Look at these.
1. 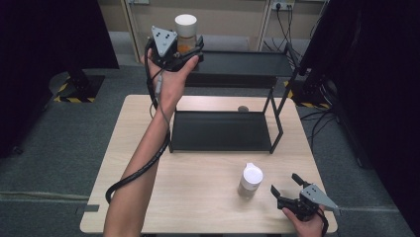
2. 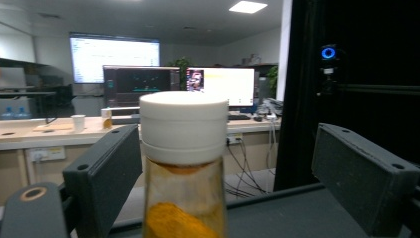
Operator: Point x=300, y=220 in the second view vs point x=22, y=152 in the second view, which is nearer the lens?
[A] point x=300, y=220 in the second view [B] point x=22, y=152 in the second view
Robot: [A]
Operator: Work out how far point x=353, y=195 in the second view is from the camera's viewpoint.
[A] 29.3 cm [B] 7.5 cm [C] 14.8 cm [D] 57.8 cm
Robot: [B]
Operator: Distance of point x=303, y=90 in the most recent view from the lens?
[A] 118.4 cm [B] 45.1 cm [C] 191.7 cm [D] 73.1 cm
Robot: [A]
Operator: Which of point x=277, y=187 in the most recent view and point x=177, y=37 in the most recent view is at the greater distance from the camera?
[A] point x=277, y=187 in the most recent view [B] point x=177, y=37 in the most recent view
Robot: [B]
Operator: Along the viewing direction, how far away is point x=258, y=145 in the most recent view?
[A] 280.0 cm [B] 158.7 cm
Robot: [B]
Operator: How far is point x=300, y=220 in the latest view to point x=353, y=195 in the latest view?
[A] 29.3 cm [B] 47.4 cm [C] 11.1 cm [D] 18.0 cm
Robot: [D]
